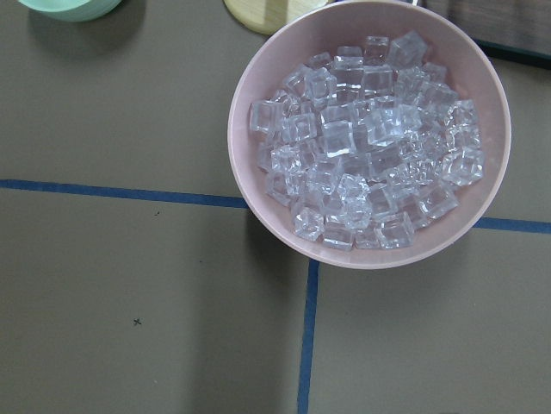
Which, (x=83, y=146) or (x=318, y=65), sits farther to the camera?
(x=83, y=146)

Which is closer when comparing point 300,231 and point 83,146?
point 300,231

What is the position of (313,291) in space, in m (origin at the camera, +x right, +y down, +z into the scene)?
(0.035, 0.080, 0.376)

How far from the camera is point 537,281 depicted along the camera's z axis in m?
0.36

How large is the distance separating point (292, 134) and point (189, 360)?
0.23 metres

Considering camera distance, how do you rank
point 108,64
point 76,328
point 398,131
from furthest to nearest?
point 108,64 → point 76,328 → point 398,131

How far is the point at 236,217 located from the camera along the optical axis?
15.40 inches

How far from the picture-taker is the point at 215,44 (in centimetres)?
41.4

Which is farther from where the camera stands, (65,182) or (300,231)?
(65,182)

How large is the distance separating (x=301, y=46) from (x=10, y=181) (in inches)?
13.12

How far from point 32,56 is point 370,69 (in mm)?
365

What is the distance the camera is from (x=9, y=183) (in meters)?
0.42

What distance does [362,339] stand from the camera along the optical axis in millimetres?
367

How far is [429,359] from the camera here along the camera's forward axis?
1.177ft

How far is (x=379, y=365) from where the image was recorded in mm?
362

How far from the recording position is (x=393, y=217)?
31.9 centimetres

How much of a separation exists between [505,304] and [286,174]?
23.0 cm

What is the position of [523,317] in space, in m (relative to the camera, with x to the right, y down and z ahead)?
(0.221, 0.100, 0.355)

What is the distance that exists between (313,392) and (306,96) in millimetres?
266

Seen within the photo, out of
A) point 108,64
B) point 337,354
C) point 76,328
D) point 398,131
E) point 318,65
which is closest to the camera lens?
point 398,131

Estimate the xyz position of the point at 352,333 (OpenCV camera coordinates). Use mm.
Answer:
(70, 118, 368)

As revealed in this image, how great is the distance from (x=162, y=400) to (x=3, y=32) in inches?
16.98

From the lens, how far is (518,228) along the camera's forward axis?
364 millimetres
